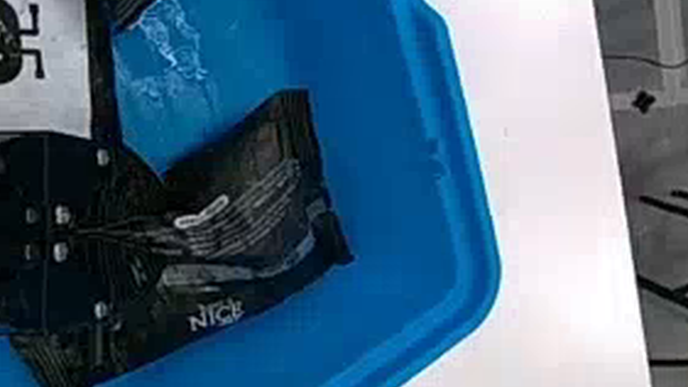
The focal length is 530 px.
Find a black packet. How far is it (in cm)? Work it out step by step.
Pixel: (224, 231)
Edges: (125, 154), (219, 329)
Size in the image = √((219 − 125)² + (329 − 154)²) = 199 px
True size ≈ 8.2 cm
Depth = focal length × true size / size in the image = 530 × 8.2 / 199 = 21.8 cm
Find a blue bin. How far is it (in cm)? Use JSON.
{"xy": [287, 13], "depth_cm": 21.9}
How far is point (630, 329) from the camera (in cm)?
40.4
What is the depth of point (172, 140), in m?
0.216
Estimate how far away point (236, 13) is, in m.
0.222
